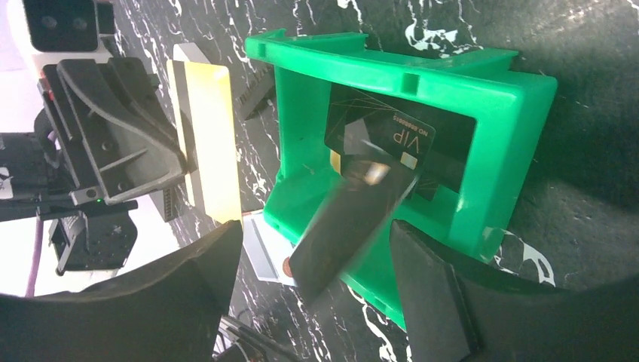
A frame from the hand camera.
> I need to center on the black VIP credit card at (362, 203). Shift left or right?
Right, I think.
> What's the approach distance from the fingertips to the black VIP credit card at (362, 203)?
That'd be 0.7 in.
